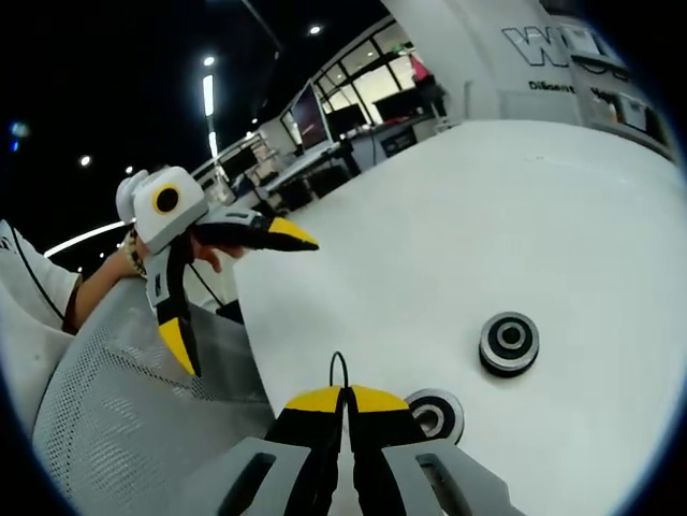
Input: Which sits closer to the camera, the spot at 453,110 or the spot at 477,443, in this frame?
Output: spot at 477,443
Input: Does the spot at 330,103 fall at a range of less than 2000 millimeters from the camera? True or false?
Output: False
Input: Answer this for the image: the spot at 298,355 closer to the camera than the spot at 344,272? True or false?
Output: True
